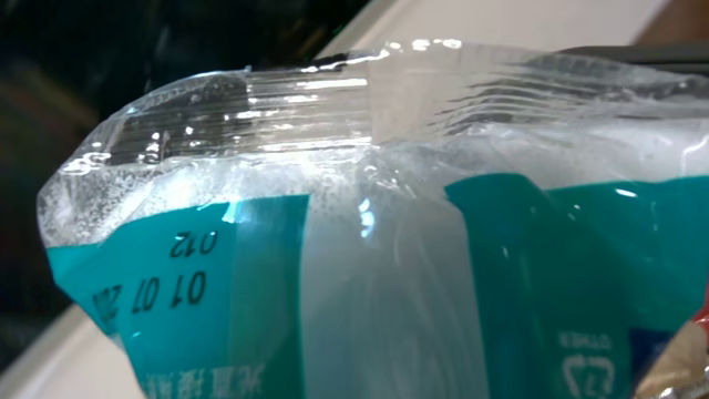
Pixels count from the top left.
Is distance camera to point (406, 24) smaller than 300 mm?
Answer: No
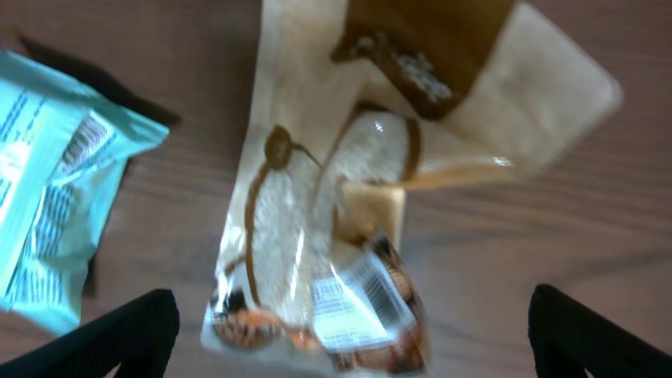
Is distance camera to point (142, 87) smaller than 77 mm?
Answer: No
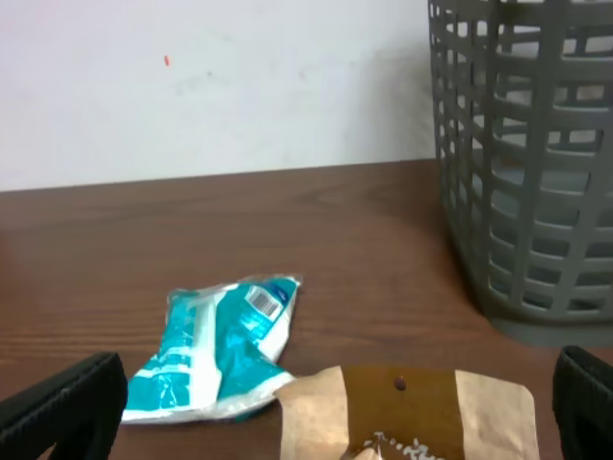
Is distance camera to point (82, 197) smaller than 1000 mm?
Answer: Yes
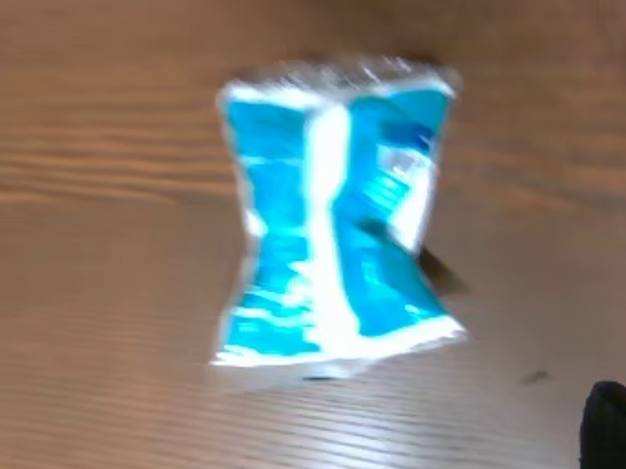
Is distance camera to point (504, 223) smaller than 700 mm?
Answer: Yes
